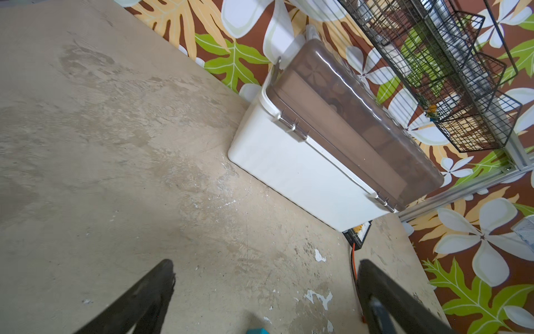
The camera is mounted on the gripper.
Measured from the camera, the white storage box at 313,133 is 0.27 m away.
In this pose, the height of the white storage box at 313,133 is 0.22 m.
